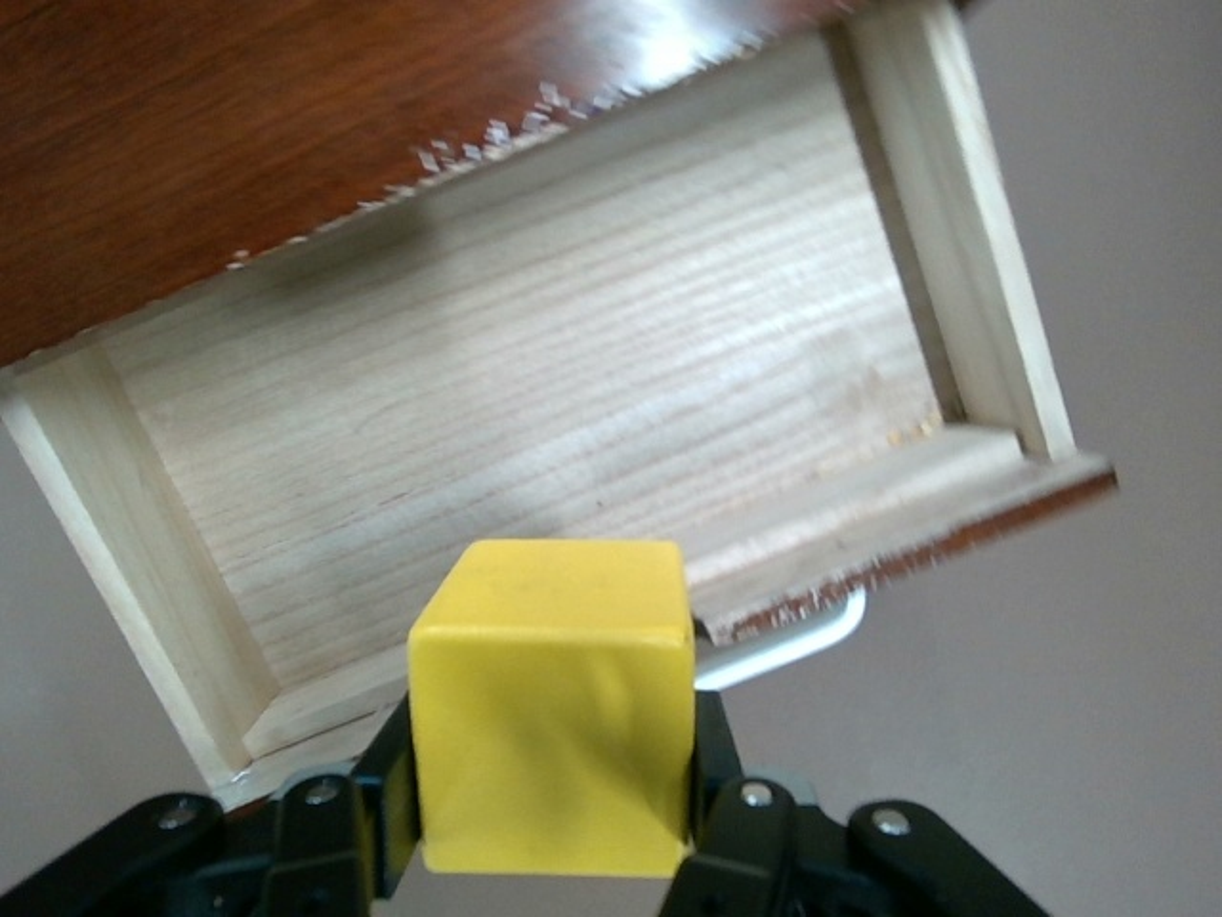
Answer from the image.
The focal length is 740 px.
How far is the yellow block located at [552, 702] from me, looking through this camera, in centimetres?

Estimated at 12.3 centimetres.

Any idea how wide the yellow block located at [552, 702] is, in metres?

Best guess: 0.048 metres.

